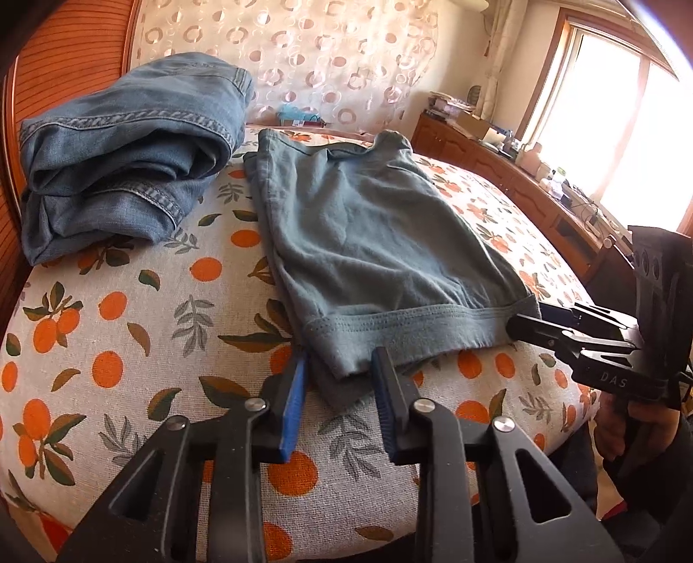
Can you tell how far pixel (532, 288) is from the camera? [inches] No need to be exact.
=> Roughly 10 in from the viewpoint.
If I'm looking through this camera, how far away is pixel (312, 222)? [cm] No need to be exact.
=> It's roughly 19 cm from the lens.
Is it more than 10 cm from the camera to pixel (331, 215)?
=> Yes
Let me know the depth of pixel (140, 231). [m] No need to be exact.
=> 0.13 m or so.
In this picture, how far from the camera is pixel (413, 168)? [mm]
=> It's 273 mm away.
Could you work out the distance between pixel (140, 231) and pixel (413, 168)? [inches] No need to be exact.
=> Roughly 11 in in a straight line.
